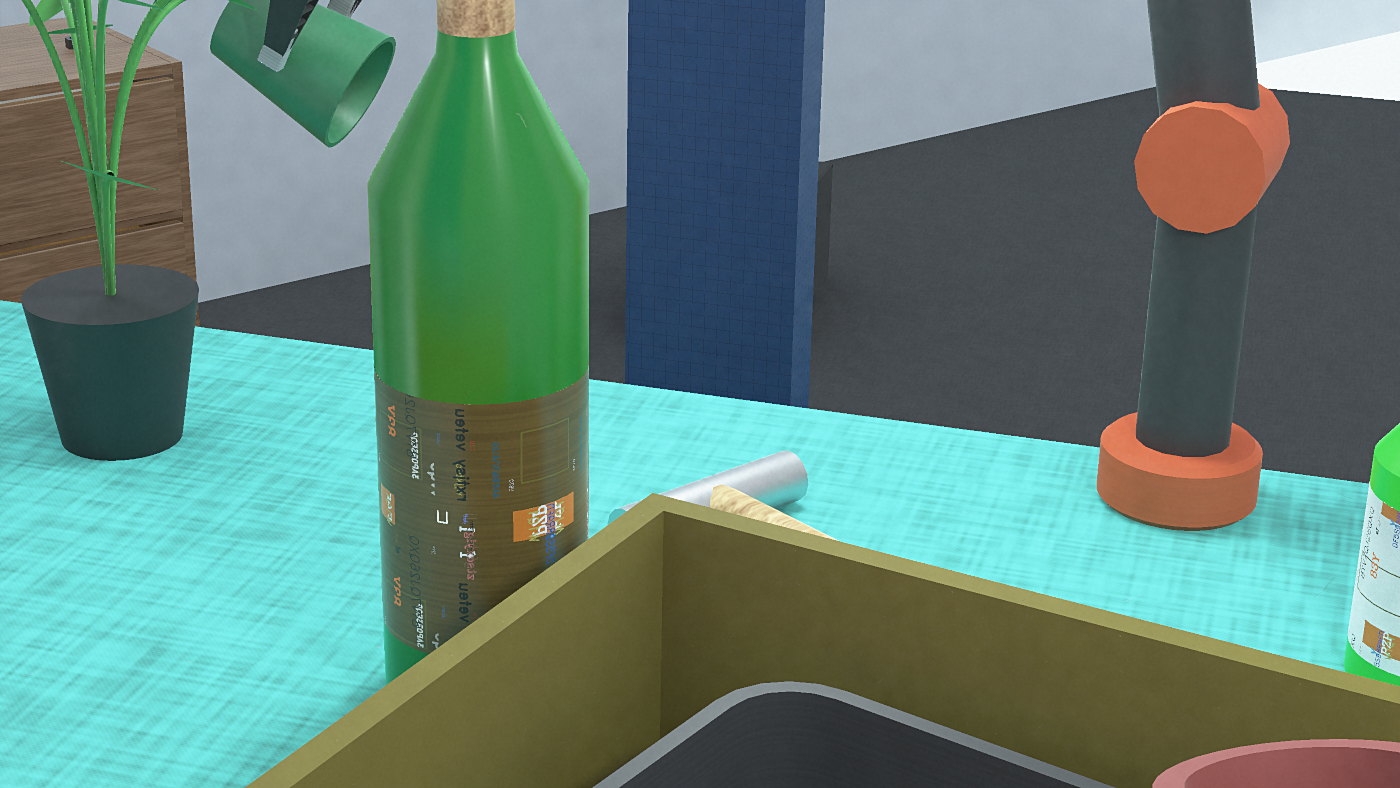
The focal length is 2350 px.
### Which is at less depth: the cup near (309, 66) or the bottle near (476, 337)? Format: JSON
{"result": "bottle"}

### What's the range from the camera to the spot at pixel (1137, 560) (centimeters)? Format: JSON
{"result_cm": 115.6}

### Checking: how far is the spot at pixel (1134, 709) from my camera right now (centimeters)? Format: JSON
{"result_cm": 84.6}

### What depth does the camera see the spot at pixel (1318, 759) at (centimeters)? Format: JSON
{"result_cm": 74.2}

